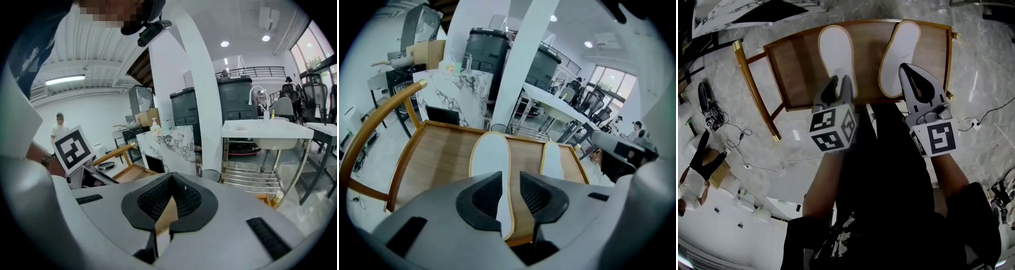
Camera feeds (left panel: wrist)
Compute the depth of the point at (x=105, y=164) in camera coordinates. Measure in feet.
5.2 ft.
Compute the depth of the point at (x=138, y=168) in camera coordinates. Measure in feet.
1.4 ft.
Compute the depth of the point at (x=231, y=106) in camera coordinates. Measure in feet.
2.7 ft.
